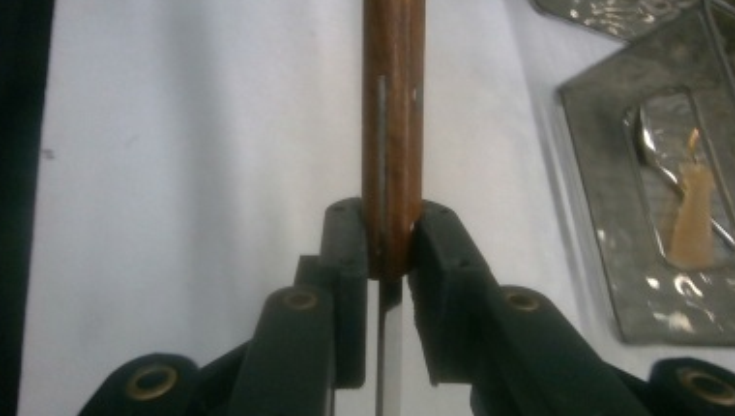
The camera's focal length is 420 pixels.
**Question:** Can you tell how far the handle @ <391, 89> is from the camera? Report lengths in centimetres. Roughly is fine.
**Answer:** about 8 centimetres

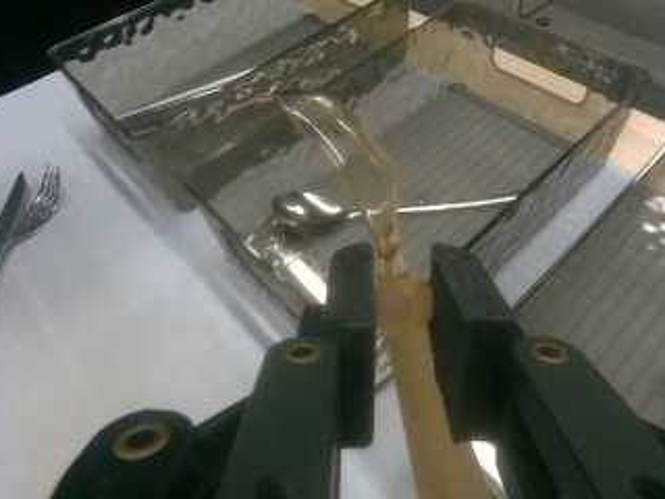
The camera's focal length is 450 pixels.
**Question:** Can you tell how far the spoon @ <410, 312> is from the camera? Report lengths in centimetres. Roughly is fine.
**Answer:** about 9 centimetres

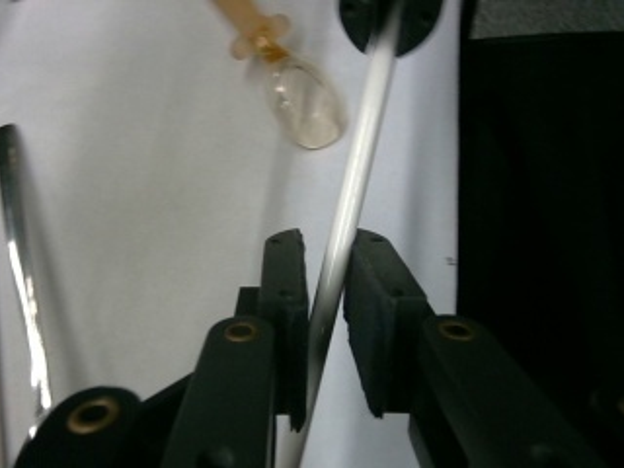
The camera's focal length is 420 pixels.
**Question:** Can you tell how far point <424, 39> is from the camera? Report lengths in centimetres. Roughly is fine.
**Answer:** about 10 centimetres

